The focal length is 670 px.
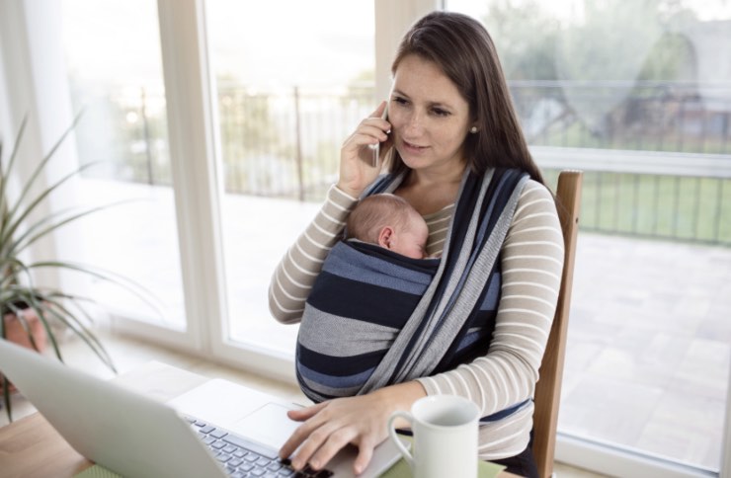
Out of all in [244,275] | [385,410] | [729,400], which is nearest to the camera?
[385,410]

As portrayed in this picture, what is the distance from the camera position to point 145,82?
288 cm

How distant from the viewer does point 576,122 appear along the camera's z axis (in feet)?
7.39

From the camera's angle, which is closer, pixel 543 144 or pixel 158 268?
pixel 543 144

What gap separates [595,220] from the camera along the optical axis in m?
3.51

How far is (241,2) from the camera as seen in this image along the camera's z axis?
2555 mm

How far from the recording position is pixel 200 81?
250 cm

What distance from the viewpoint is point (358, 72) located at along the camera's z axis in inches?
105

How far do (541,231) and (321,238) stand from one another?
0.43 metres

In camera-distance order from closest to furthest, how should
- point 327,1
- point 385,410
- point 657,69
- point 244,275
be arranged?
point 385,410
point 657,69
point 327,1
point 244,275

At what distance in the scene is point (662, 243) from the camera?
335cm

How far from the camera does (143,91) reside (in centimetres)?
290

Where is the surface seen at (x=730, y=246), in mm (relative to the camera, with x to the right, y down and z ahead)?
(1236, 25, 2268)

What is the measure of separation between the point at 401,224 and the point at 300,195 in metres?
3.00

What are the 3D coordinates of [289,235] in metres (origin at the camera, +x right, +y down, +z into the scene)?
(-0.42, -0.02, 3.72)

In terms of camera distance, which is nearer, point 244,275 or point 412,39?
point 412,39

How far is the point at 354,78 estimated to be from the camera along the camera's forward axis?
2.76 metres

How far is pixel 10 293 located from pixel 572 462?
197 cm

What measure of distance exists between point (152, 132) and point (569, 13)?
71.1 inches

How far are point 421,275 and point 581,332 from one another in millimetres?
1893

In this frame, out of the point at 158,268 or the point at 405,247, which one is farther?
the point at 158,268

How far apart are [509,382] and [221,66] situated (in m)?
1.98

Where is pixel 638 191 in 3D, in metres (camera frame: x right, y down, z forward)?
(1.24, -0.22, 3.04)
